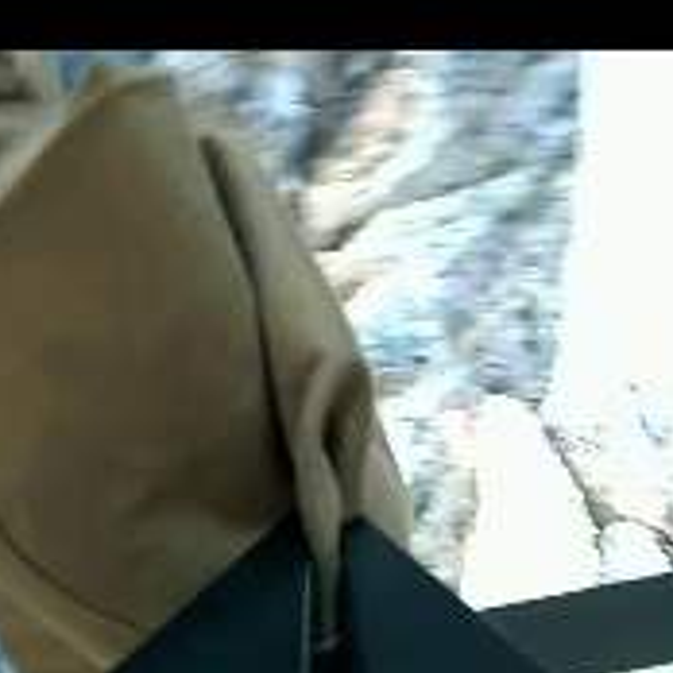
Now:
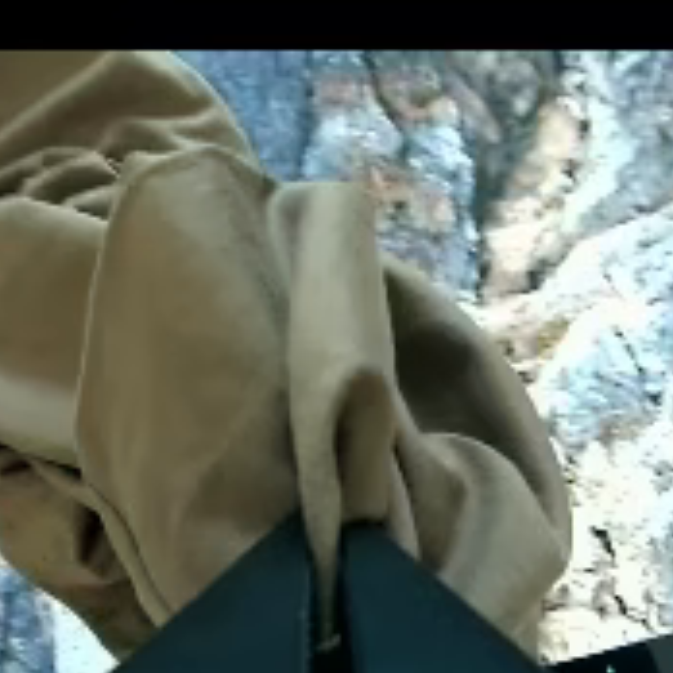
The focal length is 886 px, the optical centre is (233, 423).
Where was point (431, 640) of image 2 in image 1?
on the gripper
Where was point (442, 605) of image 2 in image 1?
on the gripper
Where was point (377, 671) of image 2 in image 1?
on the gripper
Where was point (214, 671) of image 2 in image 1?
on the gripper
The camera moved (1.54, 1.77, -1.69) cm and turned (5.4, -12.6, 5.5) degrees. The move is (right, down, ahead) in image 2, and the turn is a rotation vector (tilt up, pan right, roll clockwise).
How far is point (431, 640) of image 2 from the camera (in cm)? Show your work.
Match in image 1: it moves with the camera, so can't triangulate
Depth by eye ~ 11.1 cm
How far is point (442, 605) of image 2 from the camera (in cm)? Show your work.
Match in image 1: it moves with the camera, so can't triangulate
Depth by eye ~ 12.1 cm
